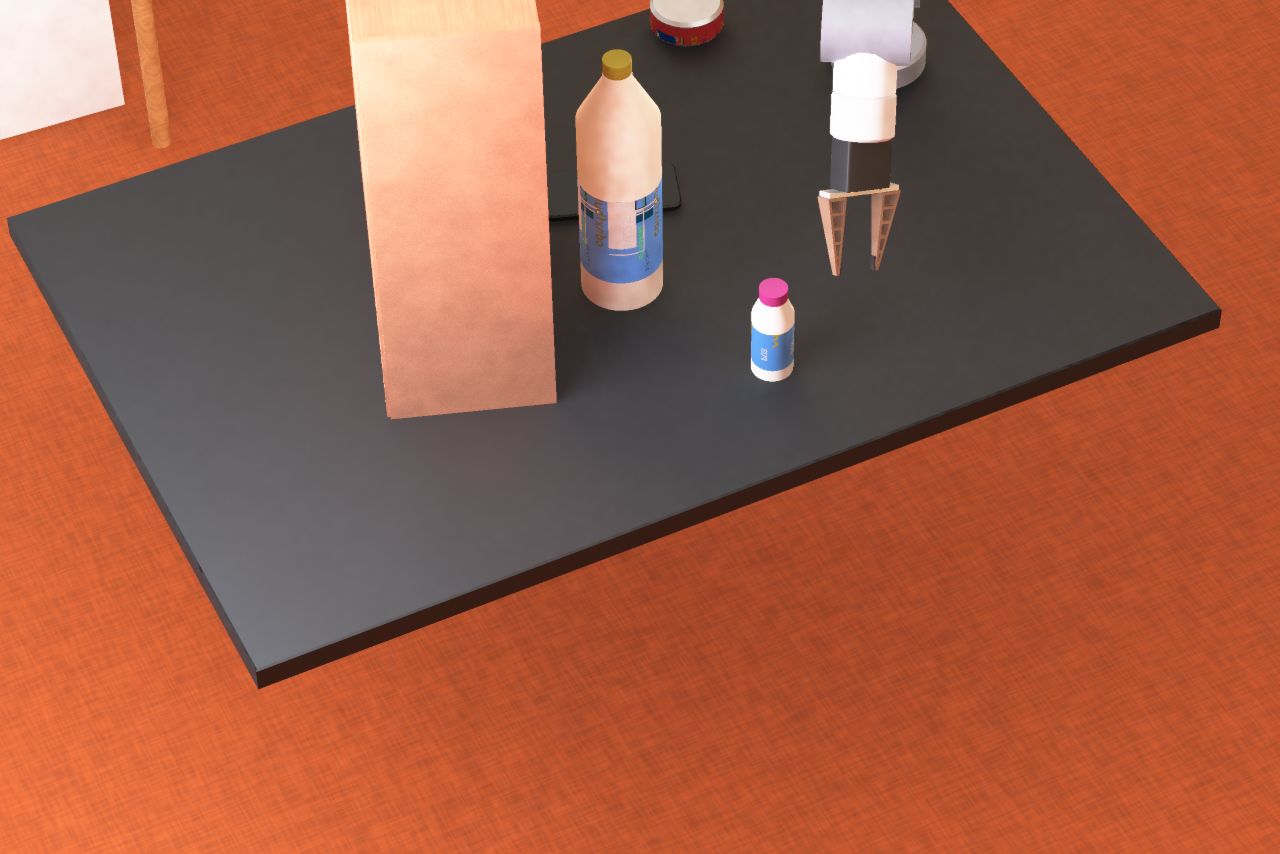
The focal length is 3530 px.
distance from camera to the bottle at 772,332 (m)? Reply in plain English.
The z-distance from the camera to the bottle at 772,332 is 3.63 meters.

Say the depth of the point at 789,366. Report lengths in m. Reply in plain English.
The point at 789,366 is at a depth of 3.67 meters.

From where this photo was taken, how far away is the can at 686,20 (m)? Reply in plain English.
From the viewpoint of this photo, the can at 686,20 is 4.03 meters away.

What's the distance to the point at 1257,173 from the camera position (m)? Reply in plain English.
The camera depth at the point at 1257,173 is 5.04 meters.

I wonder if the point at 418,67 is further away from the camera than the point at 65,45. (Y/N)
N

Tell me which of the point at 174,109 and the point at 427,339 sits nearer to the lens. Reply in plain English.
Between the point at 174,109 and the point at 427,339, the one that comes first in depth is the point at 427,339.

